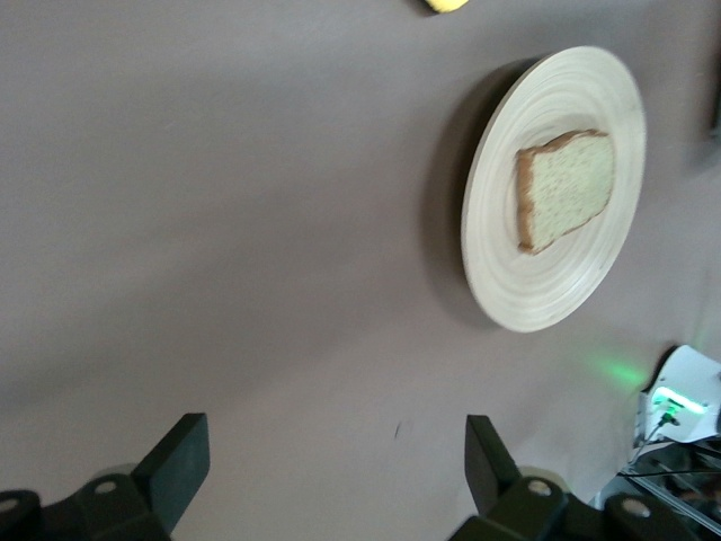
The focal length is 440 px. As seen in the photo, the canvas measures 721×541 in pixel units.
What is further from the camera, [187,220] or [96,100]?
[187,220]

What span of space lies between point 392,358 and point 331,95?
258 mm

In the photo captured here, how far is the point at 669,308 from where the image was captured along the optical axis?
32.53 inches

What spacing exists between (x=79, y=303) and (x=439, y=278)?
31.6 cm

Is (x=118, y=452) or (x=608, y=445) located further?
(x=608, y=445)

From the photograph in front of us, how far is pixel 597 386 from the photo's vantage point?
0.745 metres

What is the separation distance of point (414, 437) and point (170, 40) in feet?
1.469

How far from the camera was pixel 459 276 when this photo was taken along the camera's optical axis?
0.472m

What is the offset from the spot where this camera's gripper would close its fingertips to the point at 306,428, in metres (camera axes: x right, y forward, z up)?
(-0.044, 0.249, -0.083)

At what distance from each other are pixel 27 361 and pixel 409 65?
1.148 ft

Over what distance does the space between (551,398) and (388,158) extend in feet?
1.595

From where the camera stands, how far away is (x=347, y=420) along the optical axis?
1.442 feet

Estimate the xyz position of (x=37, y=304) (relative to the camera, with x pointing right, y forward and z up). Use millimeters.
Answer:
(-200, 265, -18)

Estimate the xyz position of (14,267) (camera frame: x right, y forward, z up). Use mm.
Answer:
(-205, 253, 5)

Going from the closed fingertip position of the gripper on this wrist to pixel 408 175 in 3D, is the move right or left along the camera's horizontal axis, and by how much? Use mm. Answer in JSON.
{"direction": "right", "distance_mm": 50}

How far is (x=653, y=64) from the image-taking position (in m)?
0.563

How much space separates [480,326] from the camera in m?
0.515

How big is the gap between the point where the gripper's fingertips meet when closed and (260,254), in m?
0.203

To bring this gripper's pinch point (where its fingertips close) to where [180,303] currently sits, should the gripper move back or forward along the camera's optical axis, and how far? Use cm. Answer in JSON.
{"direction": "forward", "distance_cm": 14.9}

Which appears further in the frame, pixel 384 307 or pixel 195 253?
pixel 384 307

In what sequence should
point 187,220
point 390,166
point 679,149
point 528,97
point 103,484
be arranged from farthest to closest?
point 679,149
point 528,97
point 390,166
point 187,220
point 103,484

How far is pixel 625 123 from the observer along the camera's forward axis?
49.9 cm

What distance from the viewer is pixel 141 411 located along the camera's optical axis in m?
0.319

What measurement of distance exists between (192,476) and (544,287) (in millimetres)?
475

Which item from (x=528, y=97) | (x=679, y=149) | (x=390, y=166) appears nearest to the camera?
(x=390, y=166)

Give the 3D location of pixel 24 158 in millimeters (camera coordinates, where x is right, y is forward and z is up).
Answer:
(-190, 242, 66)

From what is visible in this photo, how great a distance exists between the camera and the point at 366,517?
500mm
